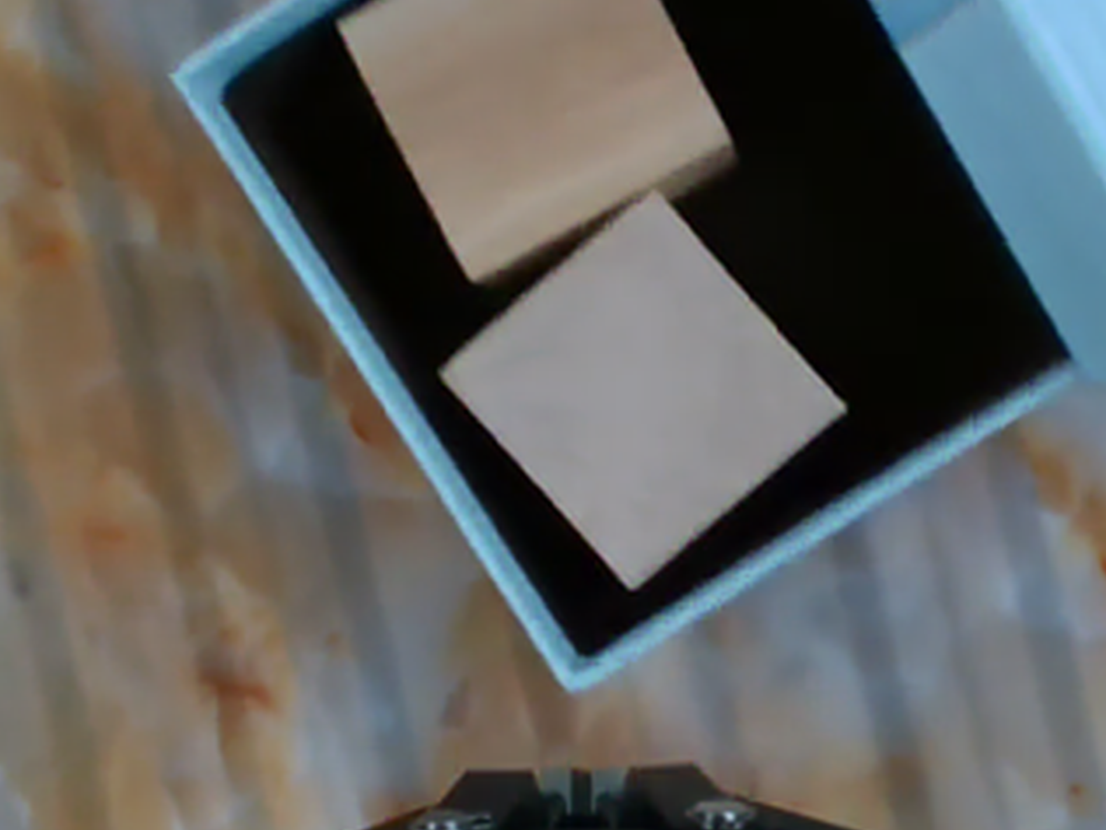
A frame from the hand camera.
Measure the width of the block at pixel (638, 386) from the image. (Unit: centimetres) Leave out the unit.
5.5

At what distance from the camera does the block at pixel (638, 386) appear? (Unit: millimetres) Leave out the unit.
314

